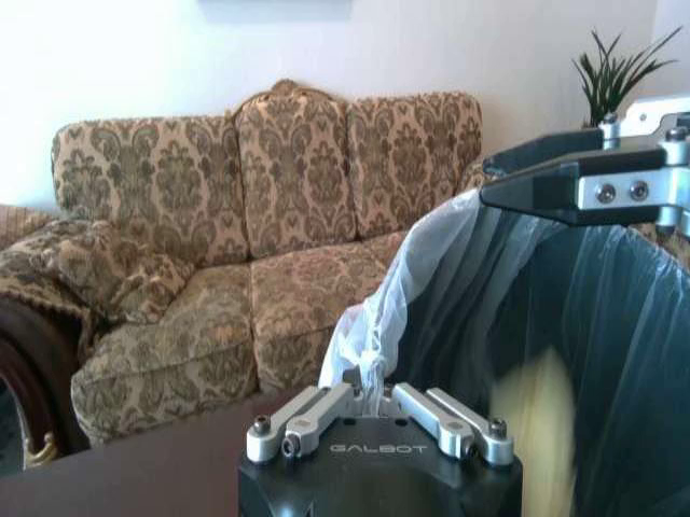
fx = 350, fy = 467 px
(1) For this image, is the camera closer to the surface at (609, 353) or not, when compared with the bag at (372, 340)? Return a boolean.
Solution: false
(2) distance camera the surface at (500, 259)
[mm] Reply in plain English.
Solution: The camera is separated from the surface at (500, 259) by 272 millimetres.
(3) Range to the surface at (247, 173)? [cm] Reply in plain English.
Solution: Looking through the camera, the surface at (247, 173) is about 164.3 centimetres away.
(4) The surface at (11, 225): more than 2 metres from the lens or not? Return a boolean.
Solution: false
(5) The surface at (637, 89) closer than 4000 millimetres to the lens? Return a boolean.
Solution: true
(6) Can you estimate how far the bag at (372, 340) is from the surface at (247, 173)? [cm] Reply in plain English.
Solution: The surface at (247, 173) and the bag at (372, 340) are 154.7 centimetres apart.
